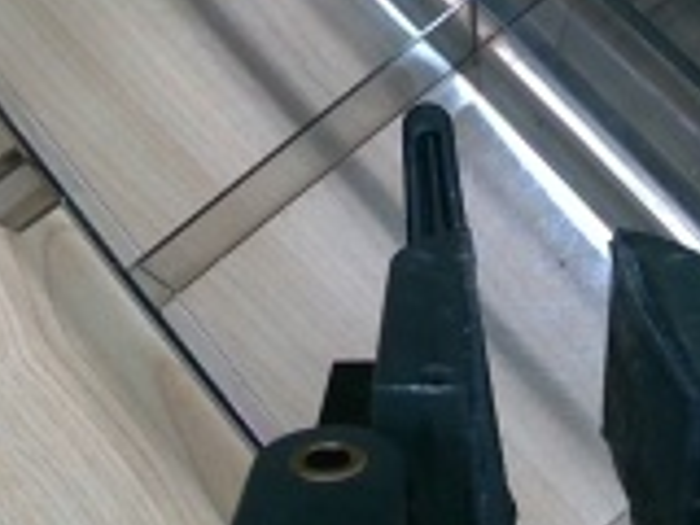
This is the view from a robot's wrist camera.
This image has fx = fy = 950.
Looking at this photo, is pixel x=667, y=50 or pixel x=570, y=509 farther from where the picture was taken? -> pixel x=667, y=50
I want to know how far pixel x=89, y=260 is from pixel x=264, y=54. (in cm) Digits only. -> 6.6
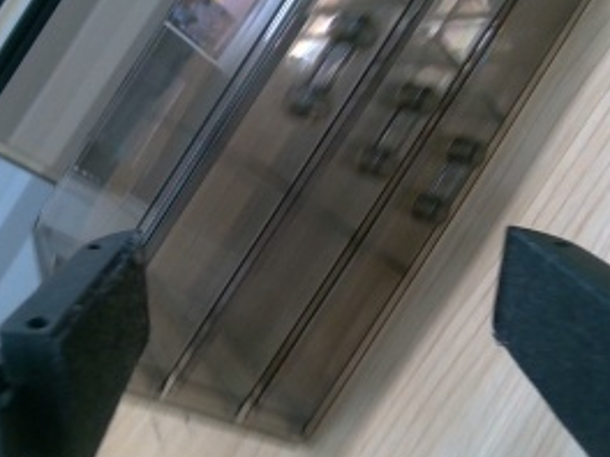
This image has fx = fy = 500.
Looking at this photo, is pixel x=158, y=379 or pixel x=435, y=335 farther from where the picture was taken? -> pixel x=435, y=335
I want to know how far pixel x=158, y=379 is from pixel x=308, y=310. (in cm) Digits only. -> 5.7
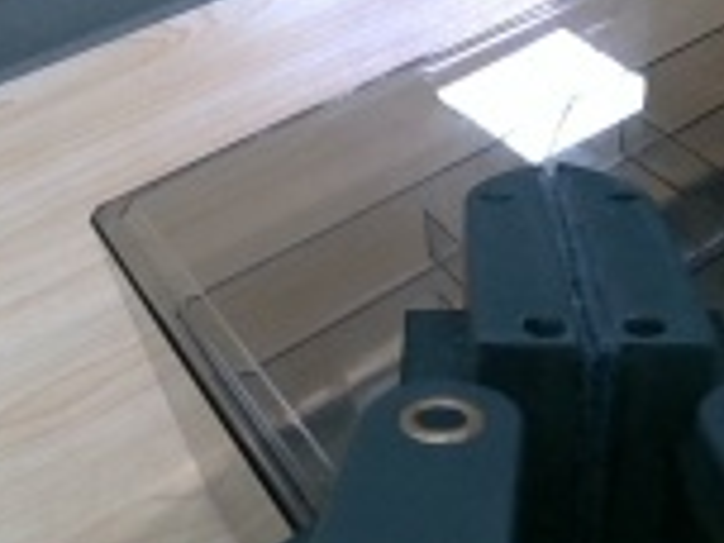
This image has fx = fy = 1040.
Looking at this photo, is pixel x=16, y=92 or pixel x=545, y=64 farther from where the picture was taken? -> pixel x=16, y=92
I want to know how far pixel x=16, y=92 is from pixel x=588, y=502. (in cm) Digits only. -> 41.0
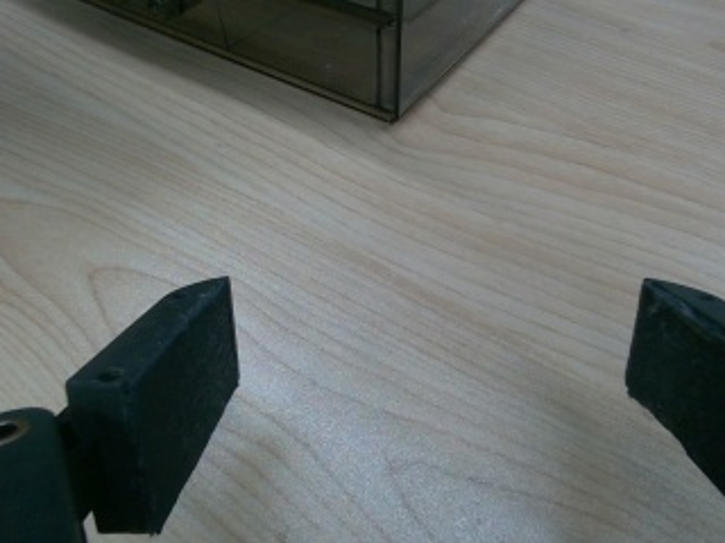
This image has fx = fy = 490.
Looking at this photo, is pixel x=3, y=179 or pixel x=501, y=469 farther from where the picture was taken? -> pixel x=3, y=179
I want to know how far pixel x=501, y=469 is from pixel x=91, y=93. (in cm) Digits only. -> 19.4
